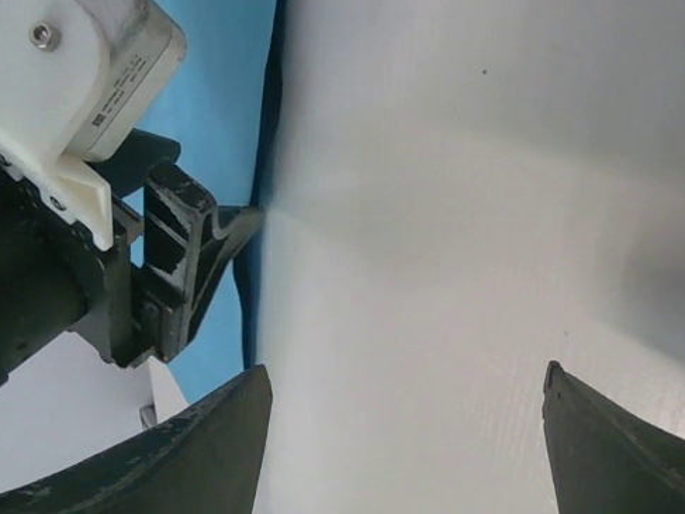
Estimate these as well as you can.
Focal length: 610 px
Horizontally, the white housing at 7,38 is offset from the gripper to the left.
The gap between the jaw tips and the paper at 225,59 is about 22.3 cm.
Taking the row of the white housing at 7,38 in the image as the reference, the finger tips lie below it.
